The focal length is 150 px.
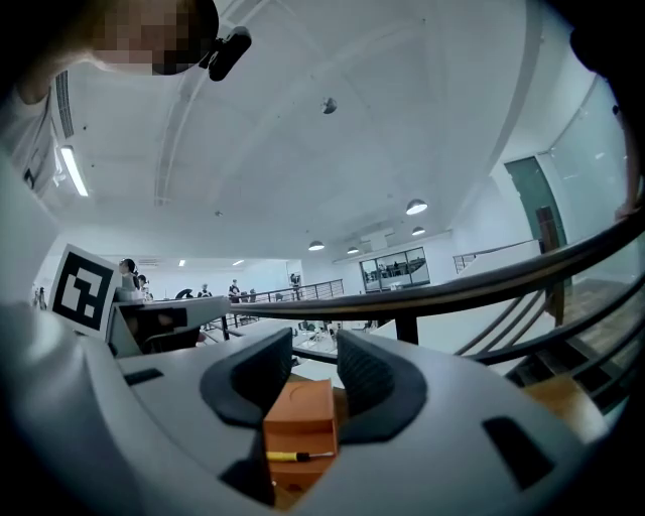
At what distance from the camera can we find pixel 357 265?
600.9cm

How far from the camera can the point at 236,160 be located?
83.38 inches

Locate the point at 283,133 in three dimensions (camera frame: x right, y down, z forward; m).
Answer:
(-0.540, -1.852, 1.907)

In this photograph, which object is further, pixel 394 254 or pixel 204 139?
pixel 394 254

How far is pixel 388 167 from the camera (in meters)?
2.779

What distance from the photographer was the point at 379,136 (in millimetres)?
2111

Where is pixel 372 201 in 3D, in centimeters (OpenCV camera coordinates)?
(140.0, -145.9, 378.7)

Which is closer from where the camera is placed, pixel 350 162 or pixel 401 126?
pixel 401 126

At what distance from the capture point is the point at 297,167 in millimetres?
2584

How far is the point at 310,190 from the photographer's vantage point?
3.216 meters

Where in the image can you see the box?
[298,409]

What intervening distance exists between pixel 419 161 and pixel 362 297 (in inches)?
143.54

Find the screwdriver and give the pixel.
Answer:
[292,456]

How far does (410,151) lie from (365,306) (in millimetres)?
3375

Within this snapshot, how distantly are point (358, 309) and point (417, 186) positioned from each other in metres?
4.250

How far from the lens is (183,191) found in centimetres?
227.2

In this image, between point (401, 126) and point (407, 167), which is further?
point (407, 167)

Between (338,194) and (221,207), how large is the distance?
2691 millimetres

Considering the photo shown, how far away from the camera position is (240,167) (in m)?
2.268
